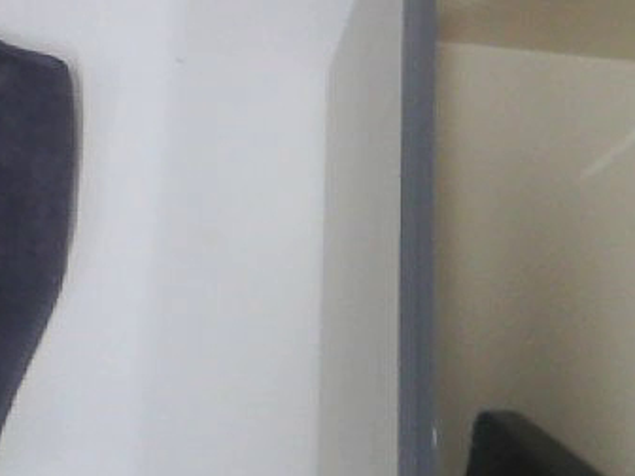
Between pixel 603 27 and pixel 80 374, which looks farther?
pixel 603 27

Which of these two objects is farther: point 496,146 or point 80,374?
point 496,146

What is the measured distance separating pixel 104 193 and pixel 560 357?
0.239 m

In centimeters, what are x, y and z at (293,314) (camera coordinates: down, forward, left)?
(3.6, 44.7, 1.1)

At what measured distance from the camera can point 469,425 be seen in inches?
18.40

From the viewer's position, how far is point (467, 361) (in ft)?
1.558

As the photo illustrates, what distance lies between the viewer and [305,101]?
0.473 m

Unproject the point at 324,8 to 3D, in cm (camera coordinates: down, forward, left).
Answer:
(-11.8, 48.7, -0.3)

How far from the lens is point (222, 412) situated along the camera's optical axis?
428 mm

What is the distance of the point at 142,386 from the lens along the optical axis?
1.386 feet

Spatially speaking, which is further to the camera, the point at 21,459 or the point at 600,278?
the point at 600,278

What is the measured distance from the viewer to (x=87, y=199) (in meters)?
0.436

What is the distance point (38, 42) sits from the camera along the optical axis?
448mm

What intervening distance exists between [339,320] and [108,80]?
0.162 m

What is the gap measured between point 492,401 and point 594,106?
0.558 feet

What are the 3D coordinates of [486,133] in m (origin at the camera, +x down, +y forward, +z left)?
(-0.055, 0.507, -0.087)

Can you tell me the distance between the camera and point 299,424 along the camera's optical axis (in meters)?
0.435

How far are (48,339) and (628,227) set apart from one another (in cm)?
30.1

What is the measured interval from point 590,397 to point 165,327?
0.214m

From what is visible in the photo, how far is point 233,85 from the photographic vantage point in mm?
466

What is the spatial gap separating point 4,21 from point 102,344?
0.165m
